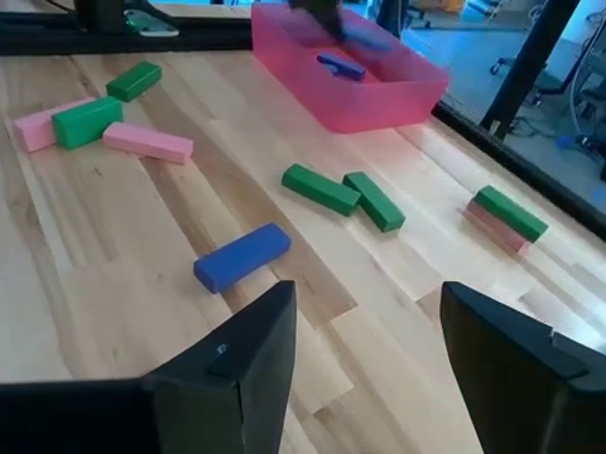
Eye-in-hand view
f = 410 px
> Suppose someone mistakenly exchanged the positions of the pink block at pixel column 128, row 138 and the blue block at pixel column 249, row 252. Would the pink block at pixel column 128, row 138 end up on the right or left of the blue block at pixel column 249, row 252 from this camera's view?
Right.
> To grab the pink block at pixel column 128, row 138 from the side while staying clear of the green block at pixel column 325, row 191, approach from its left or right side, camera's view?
Left.
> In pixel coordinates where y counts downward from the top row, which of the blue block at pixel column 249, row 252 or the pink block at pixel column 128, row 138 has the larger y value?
The blue block.
